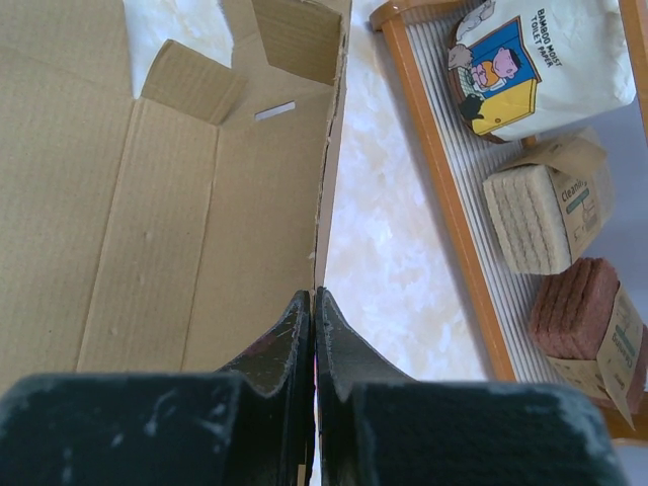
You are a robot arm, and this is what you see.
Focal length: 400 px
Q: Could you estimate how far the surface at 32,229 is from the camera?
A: approx. 7.2 inches
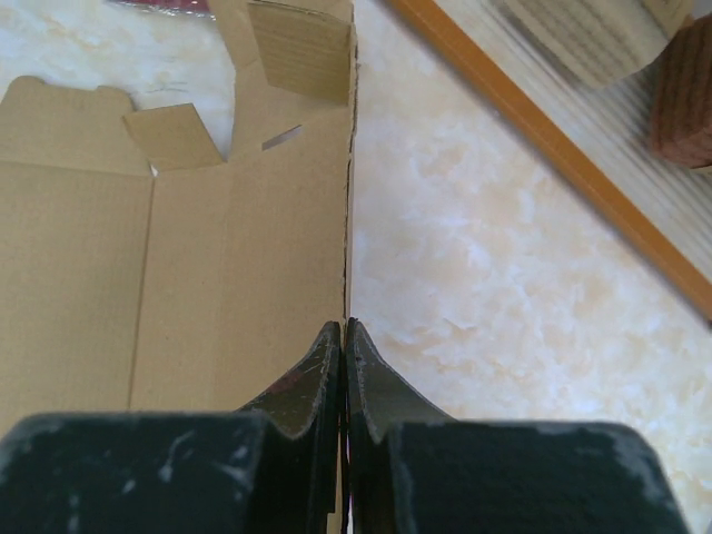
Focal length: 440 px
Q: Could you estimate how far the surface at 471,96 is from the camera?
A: approx. 12.5 inches
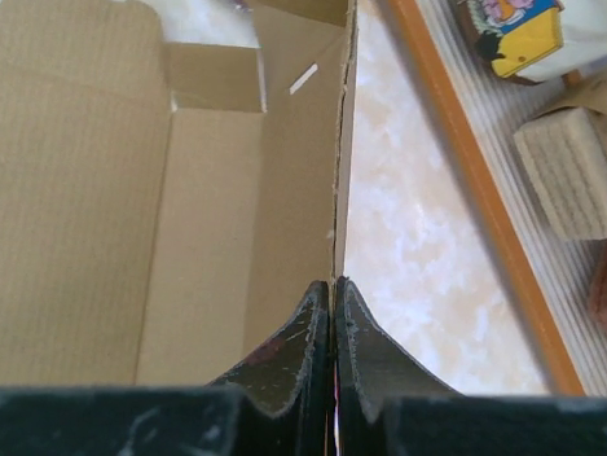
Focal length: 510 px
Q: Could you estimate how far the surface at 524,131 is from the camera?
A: approx. 14.5 inches
